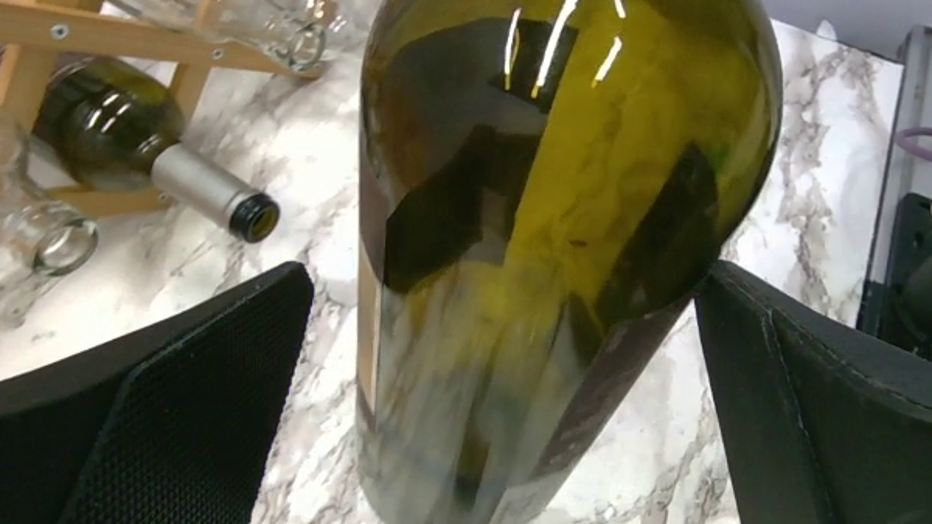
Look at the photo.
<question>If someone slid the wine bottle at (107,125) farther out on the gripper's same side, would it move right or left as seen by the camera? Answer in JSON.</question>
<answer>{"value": "left"}</answer>
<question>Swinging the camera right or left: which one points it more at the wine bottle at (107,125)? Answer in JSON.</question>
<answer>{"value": "left"}</answer>
